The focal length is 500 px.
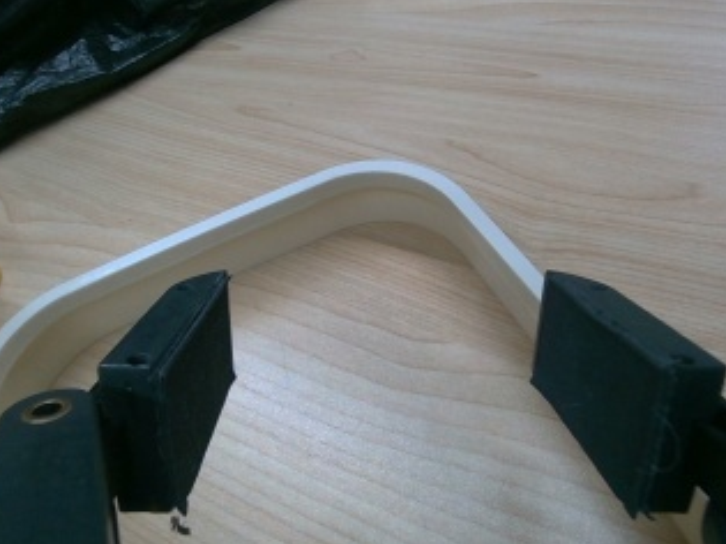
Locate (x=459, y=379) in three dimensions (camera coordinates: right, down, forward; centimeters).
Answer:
(3.1, 3.4, 16.2)

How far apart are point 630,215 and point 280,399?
0.145 metres

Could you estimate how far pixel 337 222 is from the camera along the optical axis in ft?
0.650

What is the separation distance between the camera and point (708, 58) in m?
0.235

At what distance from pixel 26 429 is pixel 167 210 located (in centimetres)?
18.2

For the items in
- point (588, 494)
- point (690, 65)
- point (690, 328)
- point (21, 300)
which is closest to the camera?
point (588, 494)

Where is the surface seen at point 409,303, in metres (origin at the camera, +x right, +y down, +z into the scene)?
(0.016, 0.011, 0.182)

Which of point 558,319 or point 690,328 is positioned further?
point 690,328

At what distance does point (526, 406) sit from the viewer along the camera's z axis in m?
0.154

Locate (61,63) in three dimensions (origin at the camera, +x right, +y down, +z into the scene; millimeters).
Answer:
(-189, -130, 303)

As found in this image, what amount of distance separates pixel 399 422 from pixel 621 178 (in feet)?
0.430

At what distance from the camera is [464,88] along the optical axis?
0.249m

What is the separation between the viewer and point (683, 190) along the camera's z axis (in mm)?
193

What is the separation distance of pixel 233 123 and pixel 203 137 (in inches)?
0.68

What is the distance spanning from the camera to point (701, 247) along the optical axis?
178mm

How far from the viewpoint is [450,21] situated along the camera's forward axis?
0.941 feet

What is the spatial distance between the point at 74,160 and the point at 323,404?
20.3cm

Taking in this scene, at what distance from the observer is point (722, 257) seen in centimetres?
17.5

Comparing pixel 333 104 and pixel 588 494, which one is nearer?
pixel 588 494

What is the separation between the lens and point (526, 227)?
194 mm

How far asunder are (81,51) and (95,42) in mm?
11

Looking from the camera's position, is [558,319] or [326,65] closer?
[558,319]

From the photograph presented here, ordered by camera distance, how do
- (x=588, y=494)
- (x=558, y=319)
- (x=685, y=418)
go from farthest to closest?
(x=588, y=494) > (x=558, y=319) > (x=685, y=418)
